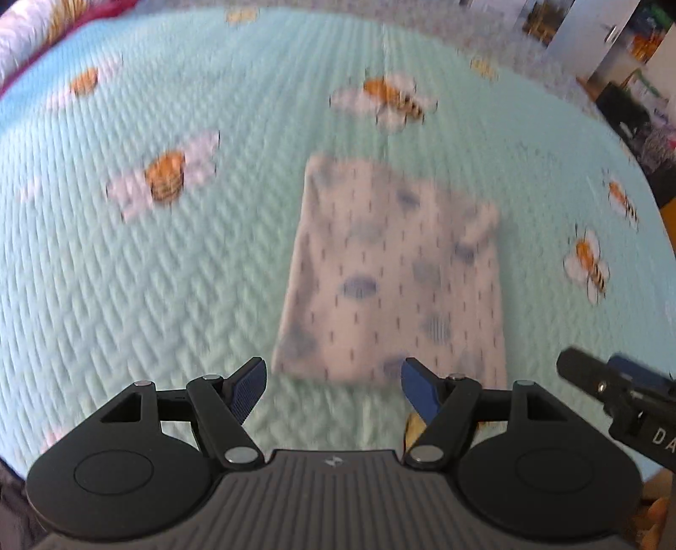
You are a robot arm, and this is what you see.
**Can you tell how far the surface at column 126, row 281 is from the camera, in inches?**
9.8 inches

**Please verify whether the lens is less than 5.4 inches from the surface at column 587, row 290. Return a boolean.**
False

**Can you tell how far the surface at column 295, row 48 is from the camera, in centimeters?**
45.1 centimeters

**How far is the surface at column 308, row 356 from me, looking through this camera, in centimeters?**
24.3 centimeters

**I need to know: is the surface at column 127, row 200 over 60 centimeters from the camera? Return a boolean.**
False

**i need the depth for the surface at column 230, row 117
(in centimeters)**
35.0 centimeters

